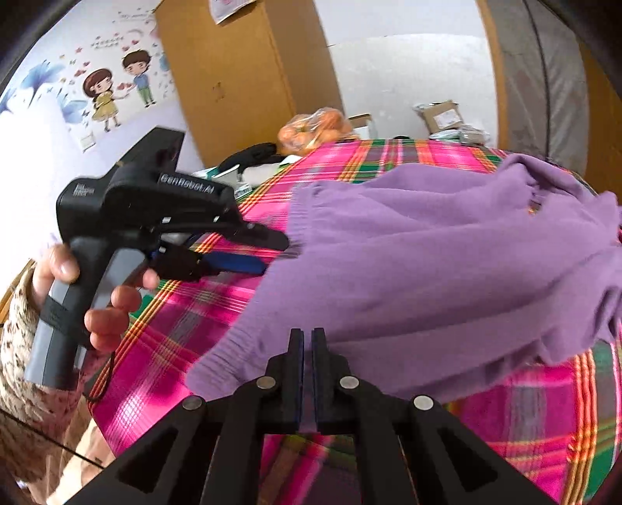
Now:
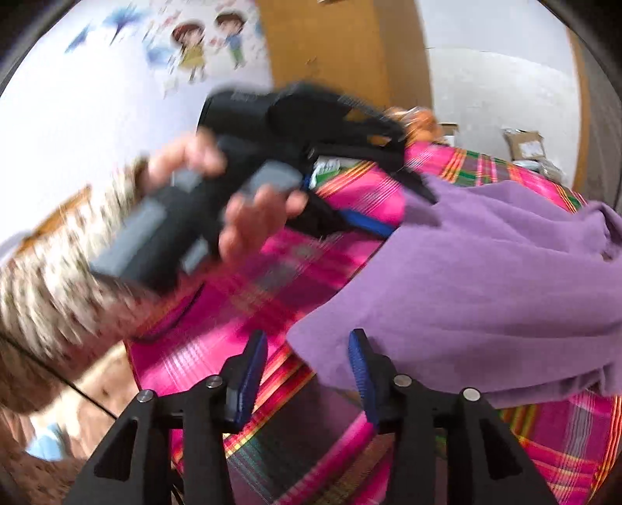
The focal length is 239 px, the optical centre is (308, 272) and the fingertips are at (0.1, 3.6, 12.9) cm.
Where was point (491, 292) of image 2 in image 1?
[380, 293]
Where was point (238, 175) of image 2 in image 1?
[96, 271]
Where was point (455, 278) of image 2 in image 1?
[338, 289]
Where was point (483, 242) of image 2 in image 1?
[369, 243]
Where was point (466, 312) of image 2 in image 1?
[354, 321]
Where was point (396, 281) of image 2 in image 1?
[275, 313]
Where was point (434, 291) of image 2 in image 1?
[316, 309]
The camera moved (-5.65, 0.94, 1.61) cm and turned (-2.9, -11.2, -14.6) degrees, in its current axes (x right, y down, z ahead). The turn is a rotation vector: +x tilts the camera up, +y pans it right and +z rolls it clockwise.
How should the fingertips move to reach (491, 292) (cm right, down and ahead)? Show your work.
Match in image 1: (380, 293)
Lens distortion: too large to triangulate
Estimated depth ≈ 13.2 cm
Right of the camera ≈ 13.0 cm
Down from the camera ≈ 1.4 cm
Offset = (right, down, depth) − fingertips = (13.0, 1.4, 13.2) − (0.1, 3.6, 12.9) = (12.9, -2.2, 0.3) cm
Between the fingers? no
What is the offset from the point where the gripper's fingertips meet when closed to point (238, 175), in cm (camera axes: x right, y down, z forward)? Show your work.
Match in image 1: (96, 271)
Lens distortion: too large to triangulate
Estimated depth ≈ 11.4 cm
Right of the camera ≈ -3.7 cm
Down from the camera ≈ -5.1 cm
Offset = (right, down, depth) − fingertips = (-3.7, -5.1, 11.4) − (0.1, 3.6, 12.9) = (-3.8, -8.7, -1.5) cm
Between the fingers? no
